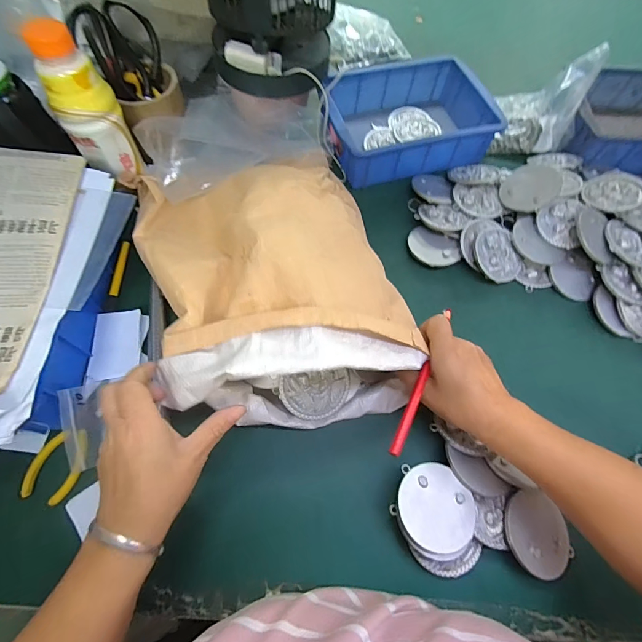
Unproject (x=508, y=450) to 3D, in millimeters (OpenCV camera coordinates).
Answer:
(161, 111, 308)

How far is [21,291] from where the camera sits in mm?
339

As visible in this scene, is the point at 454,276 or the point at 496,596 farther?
the point at 454,276

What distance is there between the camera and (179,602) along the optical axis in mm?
321

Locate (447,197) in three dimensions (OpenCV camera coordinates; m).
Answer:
(0.182, -0.177, 0.517)

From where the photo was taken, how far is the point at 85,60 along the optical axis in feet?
1.222

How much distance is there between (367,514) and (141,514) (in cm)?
20.9

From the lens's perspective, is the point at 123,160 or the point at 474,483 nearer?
the point at 474,483

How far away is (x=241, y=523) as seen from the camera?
1.151 feet

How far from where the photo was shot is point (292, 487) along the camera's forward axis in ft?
1.193

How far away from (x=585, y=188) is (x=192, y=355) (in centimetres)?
56.4

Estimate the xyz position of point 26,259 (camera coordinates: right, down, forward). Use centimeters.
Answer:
(-28.8, -6.0, 35.3)

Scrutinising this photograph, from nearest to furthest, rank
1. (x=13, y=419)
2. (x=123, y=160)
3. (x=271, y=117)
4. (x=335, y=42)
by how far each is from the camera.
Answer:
1. (x=13, y=419)
2. (x=123, y=160)
3. (x=271, y=117)
4. (x=335, y=42)

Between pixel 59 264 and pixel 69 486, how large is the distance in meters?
0.217

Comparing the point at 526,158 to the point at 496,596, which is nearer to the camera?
the point at 496,596

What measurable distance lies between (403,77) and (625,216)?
38.7cm

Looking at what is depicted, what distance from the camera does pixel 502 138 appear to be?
0.575m

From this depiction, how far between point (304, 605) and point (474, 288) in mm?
396

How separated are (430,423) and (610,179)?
44.3 cm

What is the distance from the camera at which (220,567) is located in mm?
334

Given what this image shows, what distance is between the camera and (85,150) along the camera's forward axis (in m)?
0.436

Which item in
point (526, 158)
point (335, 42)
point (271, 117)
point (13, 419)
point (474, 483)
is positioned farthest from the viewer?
point (335, 42)

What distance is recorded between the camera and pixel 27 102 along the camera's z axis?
1.278ft
